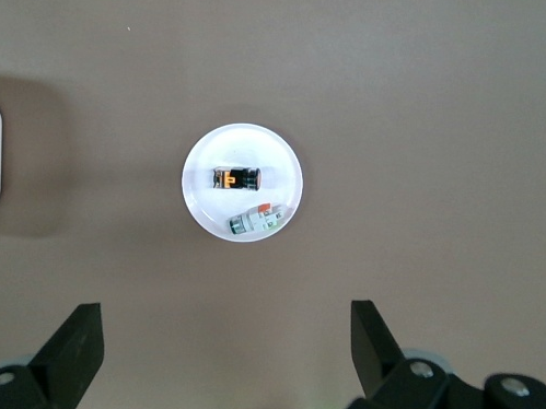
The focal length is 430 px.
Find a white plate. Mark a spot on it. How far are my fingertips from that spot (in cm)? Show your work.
Where the fingertips would meet: at (226, 310), depth ≈ 16.4 cm
White plate: at (237, 143), depth ≈ 65.3 cm
Ahead = object depth − fingertip depth = 65.3 − 16.4 = 48.9 cm
Right of the fingertips ≈ -1.4 cm
Down from the fingertips ≈ -7.8 cm
Total distance = √(ahead² + right² + down²) = √(48.9² + (-1.4)² + (-7.8)²) = 49.5 cm
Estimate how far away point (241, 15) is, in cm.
63.2
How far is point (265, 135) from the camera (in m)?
0.644
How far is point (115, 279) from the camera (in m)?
0.697
